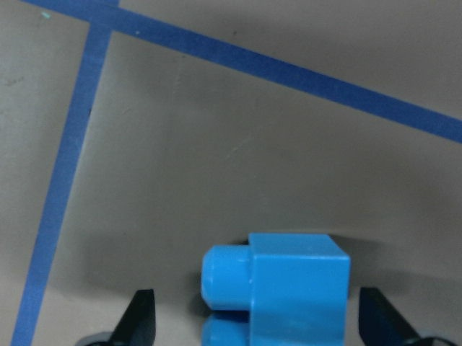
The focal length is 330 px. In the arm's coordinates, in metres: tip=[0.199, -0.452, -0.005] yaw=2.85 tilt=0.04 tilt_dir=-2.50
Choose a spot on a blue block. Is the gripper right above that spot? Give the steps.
Blue block: at (287, 279)
Where the gripper would land: (258, 294)
Error right in the image ~ 0.009 m
Error up in the image ~ 0.019 m
Image right, in the arm's axes = (cos(yaw), sin(yaw)) = (cos(2.85), sin(2.85)) = (-0.958, 0.287)
Image up, in the arm's axes = (-sin(yaw), cos(yaw)) = (-0.287, -0.958)
Move = error right * image right + error up * image up = 0.009 * (-0.958, 0.287) + 0.019 * (-0.287, -0.958) = (-0.014, -0.016) m
Goal = tip + move = (0.199, -0.452) + (-0.014, -0.016) = (0.185, -0.468) m
Length of the move = sqrt((-0.014)**2 + (-0.016)**2) = 0.021 m
Lined up (within 0.02 m)? 0.021 >= 0.02, so no
